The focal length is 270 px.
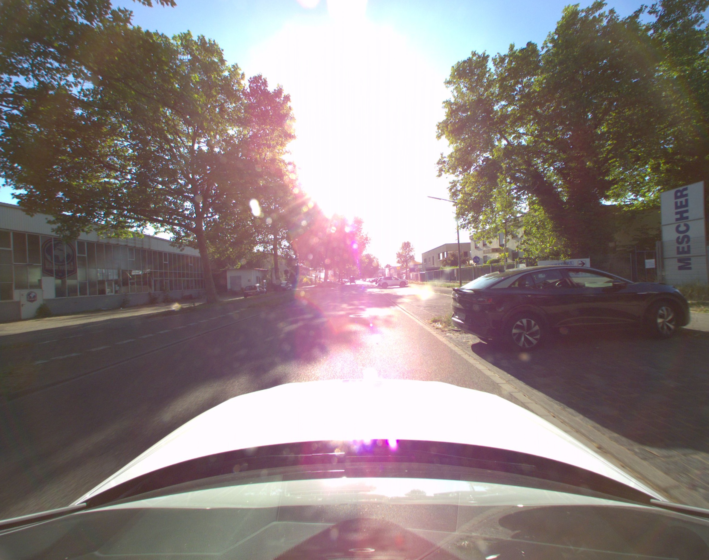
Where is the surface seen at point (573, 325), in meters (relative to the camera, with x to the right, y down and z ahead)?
(4.22, 0.91, 5.23)

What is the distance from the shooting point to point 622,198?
2082cm

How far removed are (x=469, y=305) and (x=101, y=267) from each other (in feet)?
109

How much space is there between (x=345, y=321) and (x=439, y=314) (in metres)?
3.88

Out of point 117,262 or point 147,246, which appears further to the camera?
point 147,246

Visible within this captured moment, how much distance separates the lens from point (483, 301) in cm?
529

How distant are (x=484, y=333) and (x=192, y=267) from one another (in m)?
43.4

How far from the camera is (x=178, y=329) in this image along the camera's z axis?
9750mm

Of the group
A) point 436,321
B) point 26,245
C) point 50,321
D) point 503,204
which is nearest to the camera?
point 503,204

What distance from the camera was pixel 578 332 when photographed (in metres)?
5.27

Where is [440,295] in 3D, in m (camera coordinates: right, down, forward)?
(6.21, 1.27, 20.21)

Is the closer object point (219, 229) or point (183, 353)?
point (183, 353)

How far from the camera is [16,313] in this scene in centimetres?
1896

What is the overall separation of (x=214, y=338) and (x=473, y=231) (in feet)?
67.7

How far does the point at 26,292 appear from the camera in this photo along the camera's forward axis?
1957cm

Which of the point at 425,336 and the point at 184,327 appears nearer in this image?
the point at 425,336

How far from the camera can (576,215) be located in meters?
20.0

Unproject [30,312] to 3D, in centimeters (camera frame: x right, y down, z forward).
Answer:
(-2450, 253, 1973)

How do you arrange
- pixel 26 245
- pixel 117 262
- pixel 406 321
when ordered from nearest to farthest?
pixel 406 321 < pixel 26 245 < pixel 117 262

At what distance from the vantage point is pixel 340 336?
731cm

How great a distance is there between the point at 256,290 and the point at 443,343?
27591 millimetres

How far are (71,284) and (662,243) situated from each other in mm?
39382

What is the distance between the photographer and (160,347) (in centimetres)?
710
